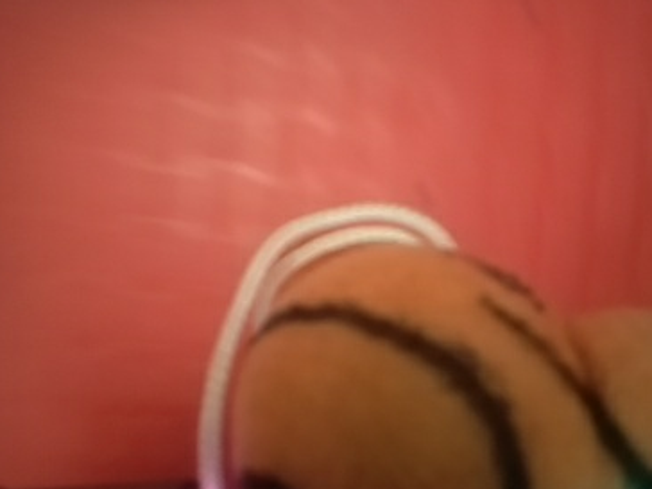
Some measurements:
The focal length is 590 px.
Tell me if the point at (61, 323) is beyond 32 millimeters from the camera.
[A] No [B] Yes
B
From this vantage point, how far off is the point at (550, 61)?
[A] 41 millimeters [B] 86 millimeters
B
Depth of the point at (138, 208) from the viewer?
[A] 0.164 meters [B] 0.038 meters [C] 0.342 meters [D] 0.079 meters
D
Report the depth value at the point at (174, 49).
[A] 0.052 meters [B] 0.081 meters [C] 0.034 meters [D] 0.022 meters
B
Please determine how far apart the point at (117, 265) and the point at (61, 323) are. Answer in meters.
0.010 meters.
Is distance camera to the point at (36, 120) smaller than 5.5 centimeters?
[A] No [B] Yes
A
